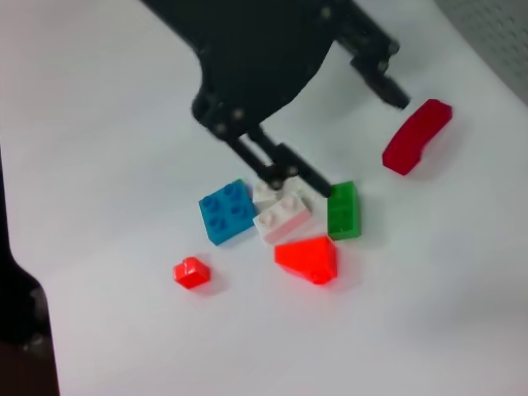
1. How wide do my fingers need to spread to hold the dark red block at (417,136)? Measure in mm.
Approximately 18mm
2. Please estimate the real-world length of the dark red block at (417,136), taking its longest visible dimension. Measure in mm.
Approximately 49mm
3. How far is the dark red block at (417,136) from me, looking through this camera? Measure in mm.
Approximately 354mm
